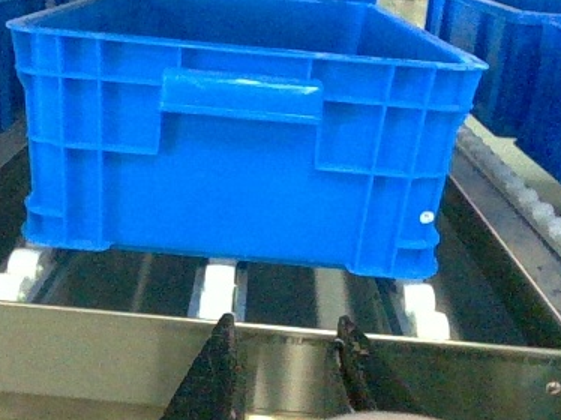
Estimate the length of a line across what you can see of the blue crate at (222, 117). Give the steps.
Actual size ≈ 28.3 cm
Edge pixels: (26, 99), (455, 139)
Size in pixels = √((455 - 26)² + (139 - 99)²) = 431 px
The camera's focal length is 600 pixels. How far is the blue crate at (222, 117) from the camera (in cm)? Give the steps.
Distance from the camera = focal length · actual size / size in pixels = 600 · 28.3 / 431 = 39.4 cm
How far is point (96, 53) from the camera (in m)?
0.37
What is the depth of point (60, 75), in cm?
37.8
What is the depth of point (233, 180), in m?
0.41
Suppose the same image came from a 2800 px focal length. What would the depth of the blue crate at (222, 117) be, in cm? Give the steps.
Distance from the camera = focal length · actual size / size in pixels = 2800 · 28.3 / 431 = 183.9 cm
